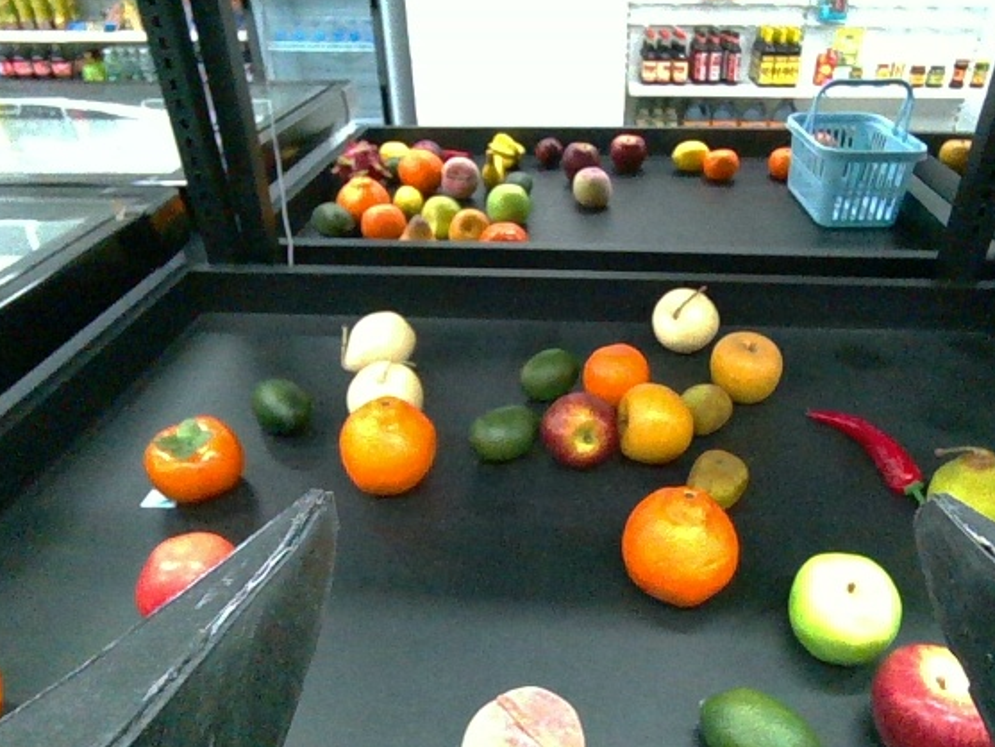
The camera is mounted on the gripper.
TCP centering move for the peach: left by 1 in; down by 14 in
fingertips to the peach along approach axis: 8 in
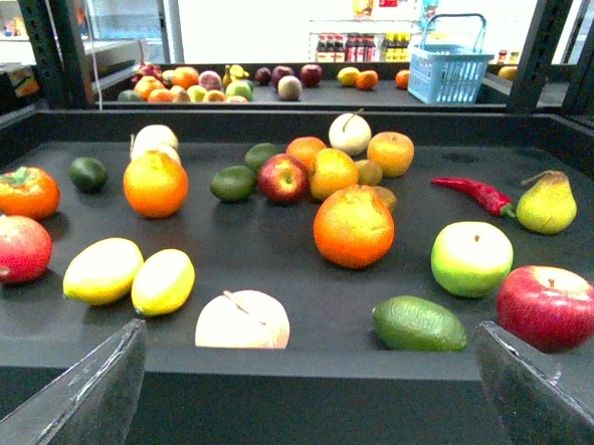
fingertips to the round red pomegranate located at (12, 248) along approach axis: 12 in
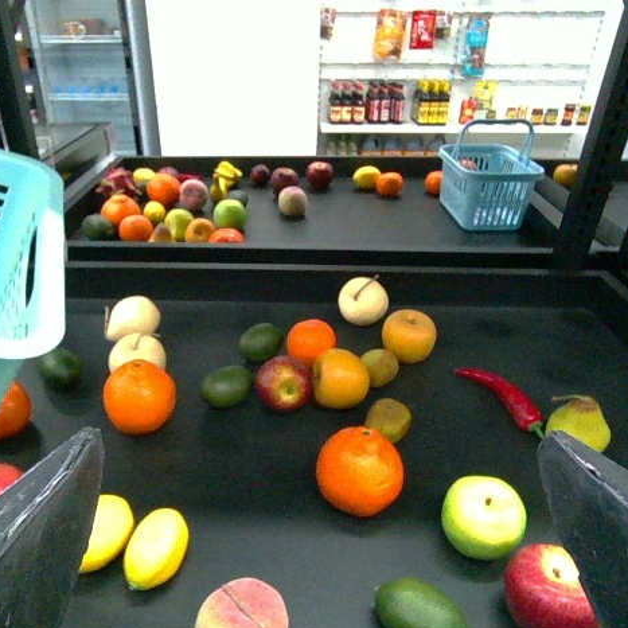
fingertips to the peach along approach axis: 7 in
